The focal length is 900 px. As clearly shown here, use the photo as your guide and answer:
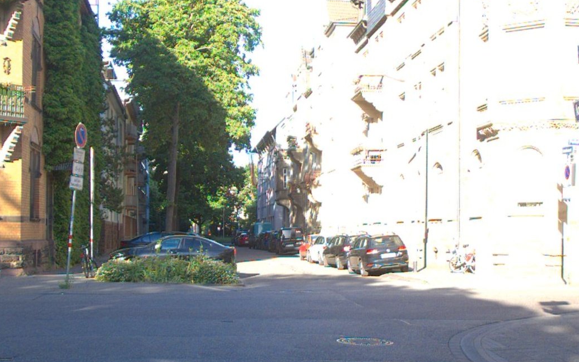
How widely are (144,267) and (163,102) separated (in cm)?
2438

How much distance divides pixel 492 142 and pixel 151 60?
72.8 ft

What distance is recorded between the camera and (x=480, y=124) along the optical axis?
30103 mm

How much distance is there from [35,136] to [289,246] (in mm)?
33145

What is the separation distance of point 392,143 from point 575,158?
1934 cm

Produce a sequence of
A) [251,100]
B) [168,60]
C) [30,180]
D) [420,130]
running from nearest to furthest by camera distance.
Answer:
[30,180] < [420,130] < [168,60] < [251,100]

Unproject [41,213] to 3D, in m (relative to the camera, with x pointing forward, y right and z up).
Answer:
(30.46, -8.33, -1.03)

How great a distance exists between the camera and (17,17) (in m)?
26.6

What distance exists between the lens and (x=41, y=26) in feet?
100

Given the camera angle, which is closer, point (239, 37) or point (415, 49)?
point (415, 49)

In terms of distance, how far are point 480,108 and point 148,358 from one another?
21.6 meters

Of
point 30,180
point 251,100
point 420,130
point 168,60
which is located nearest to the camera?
point 30,180

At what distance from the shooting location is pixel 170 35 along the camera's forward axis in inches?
1975

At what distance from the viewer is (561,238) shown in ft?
91.3

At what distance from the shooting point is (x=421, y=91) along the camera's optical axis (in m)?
38.0

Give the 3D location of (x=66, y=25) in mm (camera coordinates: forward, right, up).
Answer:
(31710, -7753, 5128)

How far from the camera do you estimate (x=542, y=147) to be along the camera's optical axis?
2818 cm

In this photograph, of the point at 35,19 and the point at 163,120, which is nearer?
the point at 35,19

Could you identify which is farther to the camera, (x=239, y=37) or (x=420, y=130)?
(x=239, y=37)

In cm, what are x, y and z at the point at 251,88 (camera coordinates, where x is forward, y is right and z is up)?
(4947, -207, 480)

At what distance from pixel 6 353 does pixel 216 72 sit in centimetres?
3981

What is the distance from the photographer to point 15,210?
87.9 feet

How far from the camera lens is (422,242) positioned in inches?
1466
